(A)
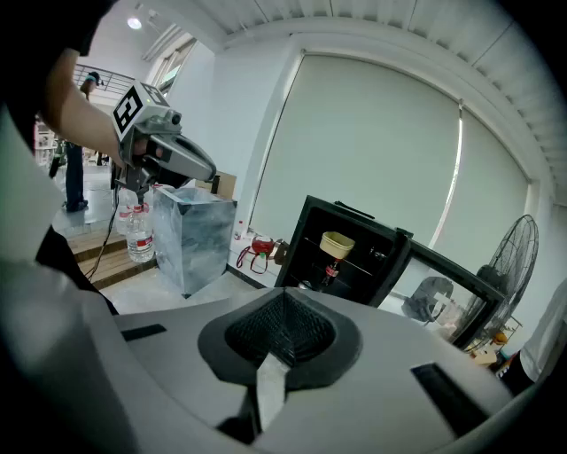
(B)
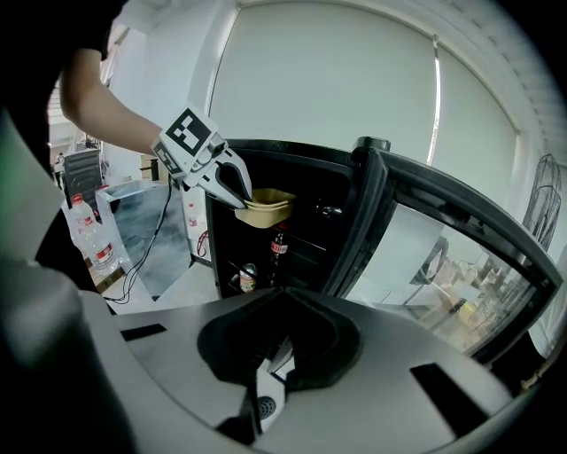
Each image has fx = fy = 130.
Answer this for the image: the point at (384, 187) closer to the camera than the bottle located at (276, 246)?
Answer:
Yes.
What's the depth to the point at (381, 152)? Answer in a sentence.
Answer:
By my estimate, the point at (381, 152) is 97 mm from the camera.
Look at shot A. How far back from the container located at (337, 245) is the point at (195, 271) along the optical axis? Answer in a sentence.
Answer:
How much farther the point at (195, 271) is than the container located at (337, 245) from the camera: 475 mm.
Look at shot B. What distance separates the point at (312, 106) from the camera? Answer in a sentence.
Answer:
Looking through the camera, the point at (312, 106) is about 721 mm away.
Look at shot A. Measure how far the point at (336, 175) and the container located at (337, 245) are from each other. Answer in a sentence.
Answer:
The 3D distance between the point at (336, 175) and the container located at (337, 245) comes to 837 mm.
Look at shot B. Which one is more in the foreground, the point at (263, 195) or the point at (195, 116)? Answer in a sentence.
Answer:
Between the point at (263, 195) and the point at (195, 116), the one more in the foreground is the point at (195, 116).
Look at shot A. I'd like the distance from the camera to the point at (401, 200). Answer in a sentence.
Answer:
The depth of the point at (401, 200) is 942 mm.
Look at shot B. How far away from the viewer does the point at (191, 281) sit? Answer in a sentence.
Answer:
Along the camera's viewing axis, the point at (191, 281) is 1016 mm out.
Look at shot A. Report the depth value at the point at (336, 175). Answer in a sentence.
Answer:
The point at (336, 175) sits 1086 mm from the camera.
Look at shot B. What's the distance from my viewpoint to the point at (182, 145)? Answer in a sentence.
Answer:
The point at (182, 145) has a depth from the camera of 140 mm.
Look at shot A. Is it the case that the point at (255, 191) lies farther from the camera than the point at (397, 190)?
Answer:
Yes.
